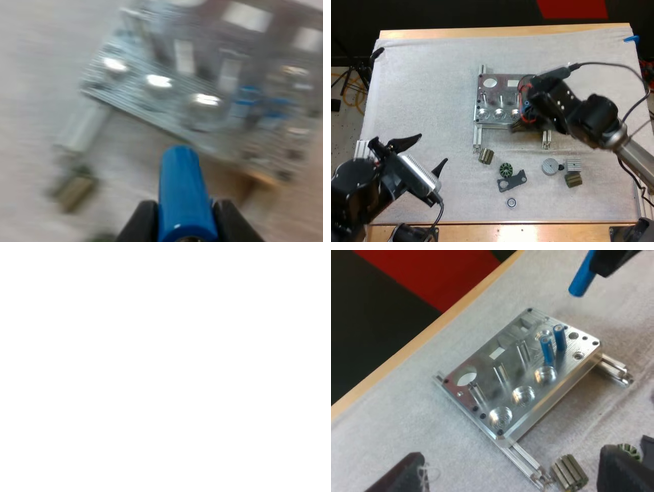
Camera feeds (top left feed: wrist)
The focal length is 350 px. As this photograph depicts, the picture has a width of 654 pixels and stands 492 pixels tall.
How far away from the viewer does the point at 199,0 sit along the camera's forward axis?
0.389 meters

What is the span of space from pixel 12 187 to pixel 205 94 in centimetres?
25.2

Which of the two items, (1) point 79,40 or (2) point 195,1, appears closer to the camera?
(2) point 195,1

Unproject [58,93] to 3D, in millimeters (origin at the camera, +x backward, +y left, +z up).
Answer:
(-442, 130, 34)

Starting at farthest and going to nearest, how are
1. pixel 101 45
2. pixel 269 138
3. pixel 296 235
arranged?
pixel 101 45 → pixel 296 235 → pixel 269 138

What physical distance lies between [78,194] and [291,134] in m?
0.226

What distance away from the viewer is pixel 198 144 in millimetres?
348

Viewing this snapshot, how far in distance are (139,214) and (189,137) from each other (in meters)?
0.259

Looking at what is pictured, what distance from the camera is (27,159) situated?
424 millimetres

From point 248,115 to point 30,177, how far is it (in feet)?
0.862

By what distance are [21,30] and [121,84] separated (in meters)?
0.193

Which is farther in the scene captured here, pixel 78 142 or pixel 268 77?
pixel 78 142

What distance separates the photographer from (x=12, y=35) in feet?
1.553

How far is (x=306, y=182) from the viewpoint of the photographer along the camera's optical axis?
0.380 meters

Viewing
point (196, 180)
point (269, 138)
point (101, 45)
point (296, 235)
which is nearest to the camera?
point (196, 180)

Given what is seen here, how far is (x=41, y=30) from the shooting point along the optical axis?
1.540 ft

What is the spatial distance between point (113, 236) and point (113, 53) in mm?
201

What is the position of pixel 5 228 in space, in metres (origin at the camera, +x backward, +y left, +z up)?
(-0.405, 0.180, -0.125)

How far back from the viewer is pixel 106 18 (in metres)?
0.462

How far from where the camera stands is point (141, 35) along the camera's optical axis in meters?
0.384

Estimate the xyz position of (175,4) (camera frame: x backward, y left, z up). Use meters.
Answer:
(-0.391, -0.016, 0.130)

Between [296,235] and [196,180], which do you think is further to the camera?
[296,235]

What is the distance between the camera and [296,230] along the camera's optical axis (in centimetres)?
37.0
